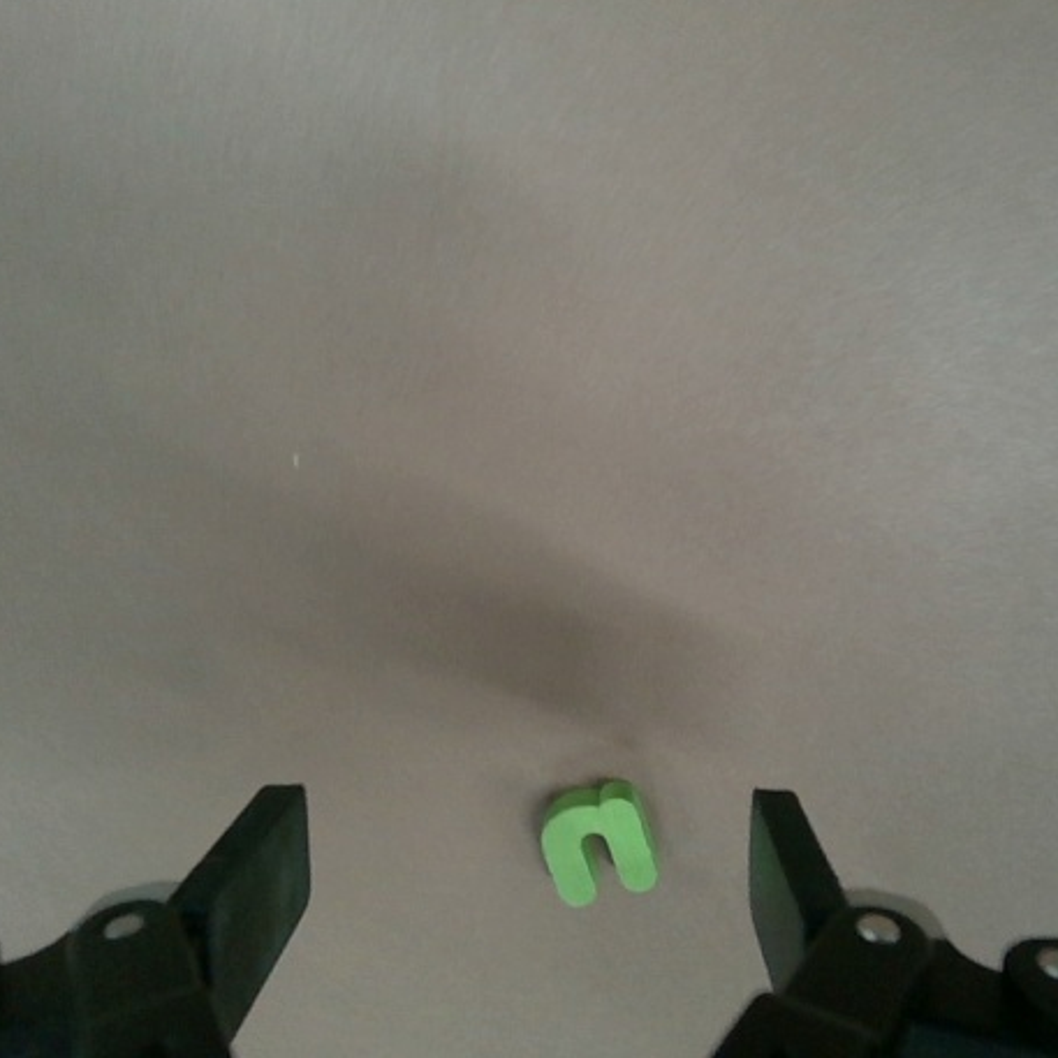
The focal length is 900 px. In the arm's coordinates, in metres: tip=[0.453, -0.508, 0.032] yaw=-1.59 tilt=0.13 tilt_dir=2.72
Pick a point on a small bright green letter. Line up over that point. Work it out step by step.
Small bright green letter: pixel (610, 809)
Where the gripper would land: (545, 758)
Gap right in the picture: about 0.014 m
Gap up in the picture: about -0.009 m
Picture right, in the arm's axes = (cos(yaw), sin(yaw)) = (cos(-1.59), sin(-1.59)) = (-0.019, -1.000)
Picture up, in the arm's axes = (-sin(yaw), cos(yaw)) = (1.000, -0.019)
Move = gap right * picture right + gap up * picture up = 0.014 * (-0.019, -1.000) + (-0.009) * (1.000, -0.019) = (-0.009, -0.014) m
Target = tip + move = (0.453, -0.508) + (-0.009, -0.014) = (0.444, -0.522) m
Length of the move = sqrt((-0.009)^2 + (-0.014)^2) = 0.017 m
Lined up before the move (within 0.02 m)? 0.017 < 0.02, so yes
